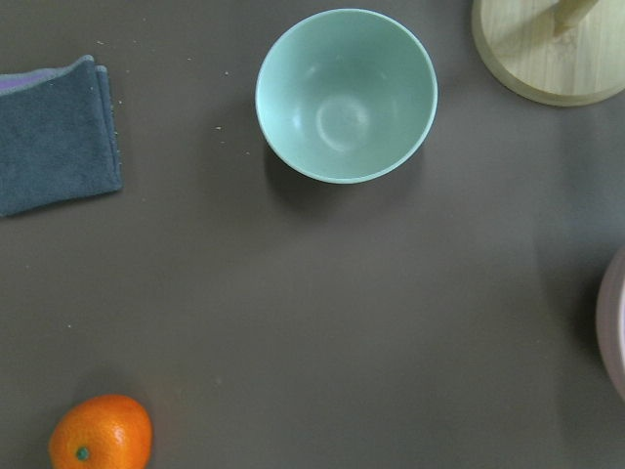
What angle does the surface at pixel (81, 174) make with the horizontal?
3 deg
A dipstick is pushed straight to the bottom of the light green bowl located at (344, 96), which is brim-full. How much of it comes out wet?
5.3cm
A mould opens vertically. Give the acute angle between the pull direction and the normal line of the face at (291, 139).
61 deg
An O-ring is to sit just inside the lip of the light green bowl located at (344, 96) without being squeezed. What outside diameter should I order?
12.6cm
